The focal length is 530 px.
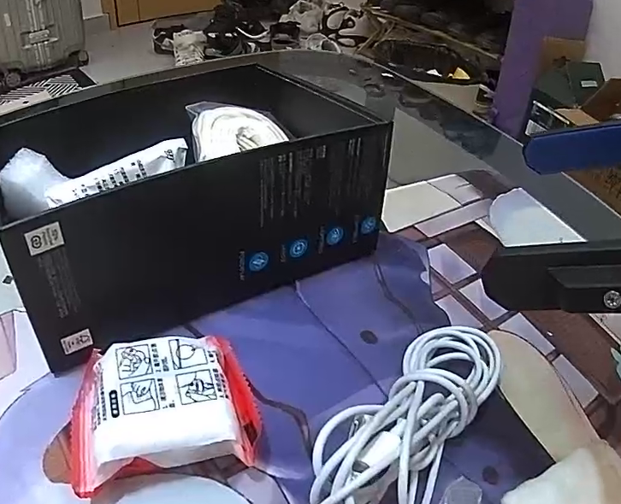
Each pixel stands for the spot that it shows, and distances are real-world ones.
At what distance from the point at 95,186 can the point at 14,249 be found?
69mm

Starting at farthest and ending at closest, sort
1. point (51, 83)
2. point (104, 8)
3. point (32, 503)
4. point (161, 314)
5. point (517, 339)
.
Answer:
point (104, 8) > point (51, 83) > point (517, 339) > point (161, 314) > point (32, 503)

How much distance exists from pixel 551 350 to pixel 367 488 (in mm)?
142

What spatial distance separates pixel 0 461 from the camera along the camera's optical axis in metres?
0.160

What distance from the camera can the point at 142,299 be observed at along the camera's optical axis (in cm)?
20.3

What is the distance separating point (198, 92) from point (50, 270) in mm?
162

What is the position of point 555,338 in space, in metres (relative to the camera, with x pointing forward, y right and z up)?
(0.248, 0.127, -0.037)

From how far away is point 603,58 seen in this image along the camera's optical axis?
1.362 metres

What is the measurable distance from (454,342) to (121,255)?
14.3cm

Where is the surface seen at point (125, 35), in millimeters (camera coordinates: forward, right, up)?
(2068, -746, 987)

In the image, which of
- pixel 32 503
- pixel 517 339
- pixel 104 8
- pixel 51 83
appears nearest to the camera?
pixel 32 503

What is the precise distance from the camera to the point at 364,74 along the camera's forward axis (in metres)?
0.558

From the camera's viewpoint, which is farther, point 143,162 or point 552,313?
point 552,313

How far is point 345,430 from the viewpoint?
7.52 inches

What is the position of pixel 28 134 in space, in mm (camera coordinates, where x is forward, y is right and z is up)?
(243, -142, 68)

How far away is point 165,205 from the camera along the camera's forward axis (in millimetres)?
188

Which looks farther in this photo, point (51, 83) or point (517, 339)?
point (51, 83)

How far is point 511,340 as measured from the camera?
242 millimetres

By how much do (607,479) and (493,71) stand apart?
1595mm

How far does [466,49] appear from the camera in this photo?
155.8 cm

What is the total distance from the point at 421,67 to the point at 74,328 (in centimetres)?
116.3

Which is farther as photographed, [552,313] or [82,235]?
[552,313]

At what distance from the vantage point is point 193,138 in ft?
0.946
